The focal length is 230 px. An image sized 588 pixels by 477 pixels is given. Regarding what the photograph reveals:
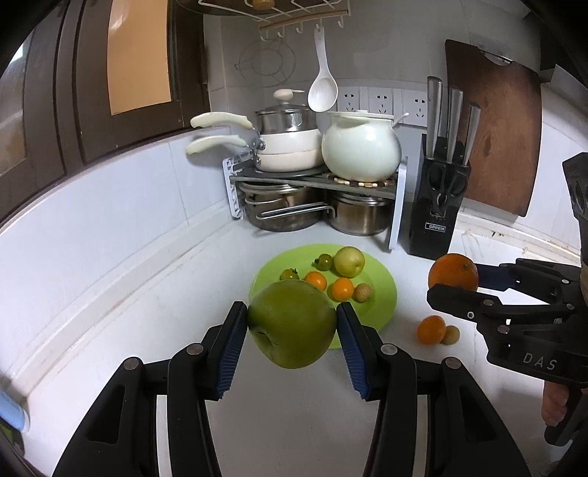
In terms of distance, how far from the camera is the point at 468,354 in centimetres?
21.4

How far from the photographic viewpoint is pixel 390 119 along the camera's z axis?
1.058 ft

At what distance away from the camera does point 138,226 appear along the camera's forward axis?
371 millimetres

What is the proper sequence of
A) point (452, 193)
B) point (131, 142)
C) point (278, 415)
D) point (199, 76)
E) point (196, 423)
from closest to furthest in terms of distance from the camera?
point (196, 423) → point (278, 415) → point (452, 193) → point (131, 142) → point (199, 76)

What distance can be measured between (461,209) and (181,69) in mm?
800

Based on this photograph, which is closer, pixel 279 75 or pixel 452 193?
pixel 452 193

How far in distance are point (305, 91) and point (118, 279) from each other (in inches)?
22.43

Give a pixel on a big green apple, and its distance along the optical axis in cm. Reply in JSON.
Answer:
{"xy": [291, 324], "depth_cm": 10.0}

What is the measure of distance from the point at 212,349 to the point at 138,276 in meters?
0.41

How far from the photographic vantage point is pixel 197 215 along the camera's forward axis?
1.644 feet

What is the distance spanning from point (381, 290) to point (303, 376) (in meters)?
0.17

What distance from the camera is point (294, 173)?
0.46 metres

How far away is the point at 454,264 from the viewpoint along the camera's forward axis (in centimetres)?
12.7

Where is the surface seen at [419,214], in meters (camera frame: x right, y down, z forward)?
(0.239, -0.065, 0.373)

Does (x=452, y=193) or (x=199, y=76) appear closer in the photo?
(x=452, y=193)

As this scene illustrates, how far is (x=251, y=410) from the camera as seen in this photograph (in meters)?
0.20

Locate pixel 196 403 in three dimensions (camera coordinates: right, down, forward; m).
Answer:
(-0.027, 0.044, 0.050)

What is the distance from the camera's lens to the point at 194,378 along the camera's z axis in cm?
6.1
